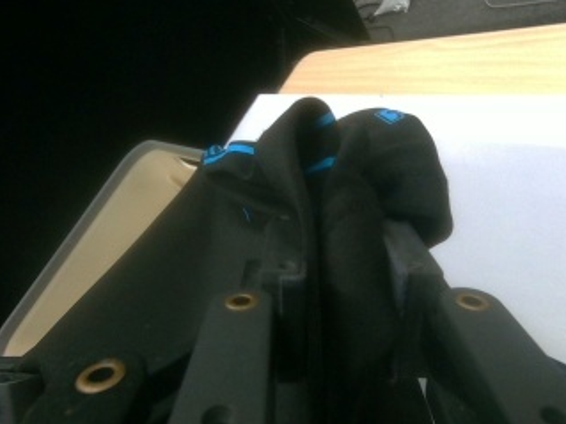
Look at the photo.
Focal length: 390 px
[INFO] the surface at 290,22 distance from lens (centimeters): 135.9
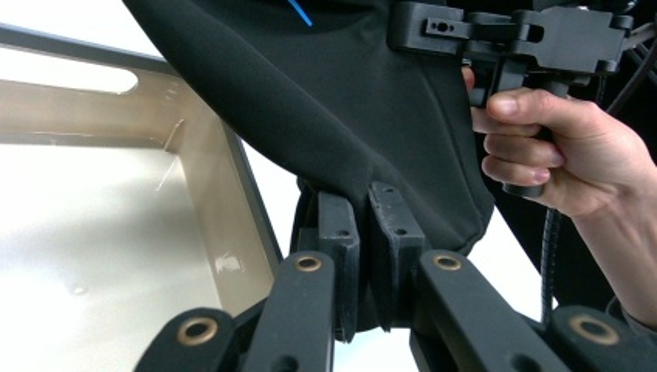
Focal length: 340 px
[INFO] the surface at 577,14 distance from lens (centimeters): 16.7
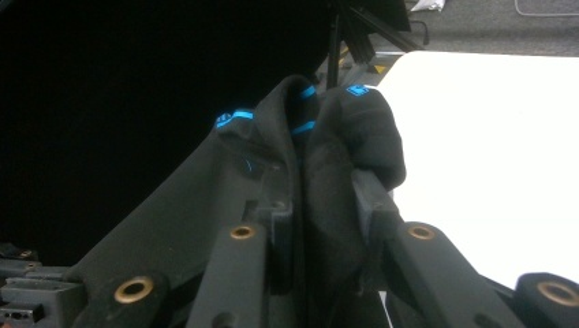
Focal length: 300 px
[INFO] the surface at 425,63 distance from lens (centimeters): 43.3
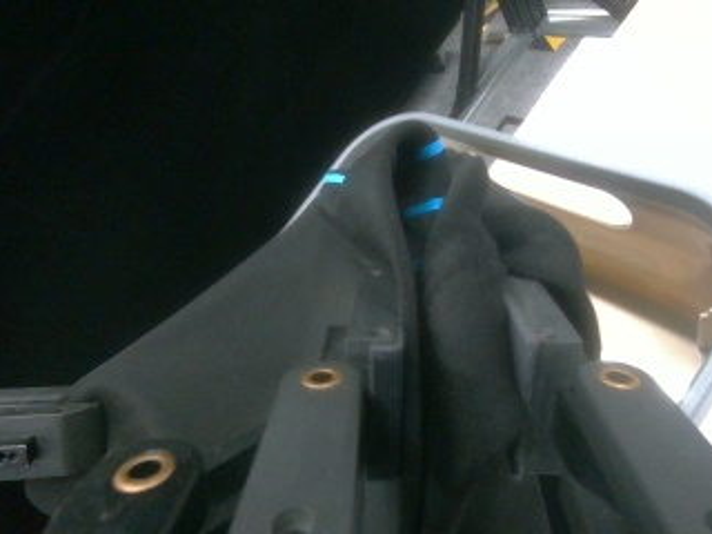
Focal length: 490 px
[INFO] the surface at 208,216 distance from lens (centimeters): 104.7
